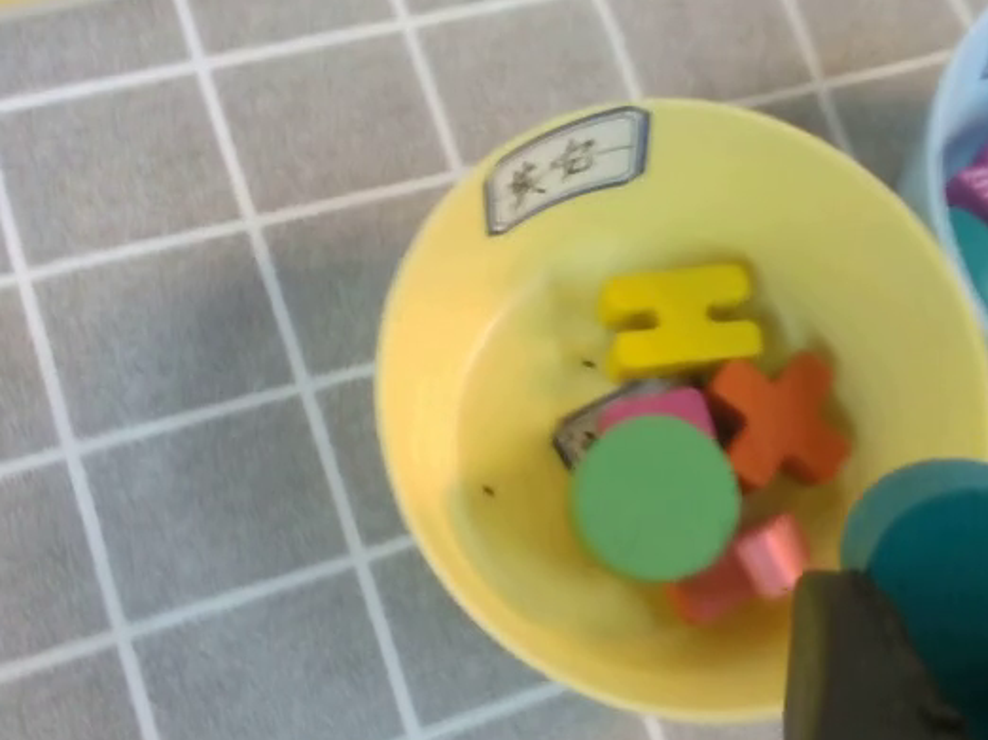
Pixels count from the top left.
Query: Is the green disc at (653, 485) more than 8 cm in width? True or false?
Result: False.
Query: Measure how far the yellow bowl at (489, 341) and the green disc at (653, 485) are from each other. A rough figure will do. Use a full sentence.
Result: The distance of the yellow bowl at (489, 341) from the green disc at (653, 485) is about 5 cm.
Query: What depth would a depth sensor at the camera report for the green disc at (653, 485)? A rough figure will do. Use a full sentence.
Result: The green disc at (653, 485) lies at roughly 23 cm from the camera.
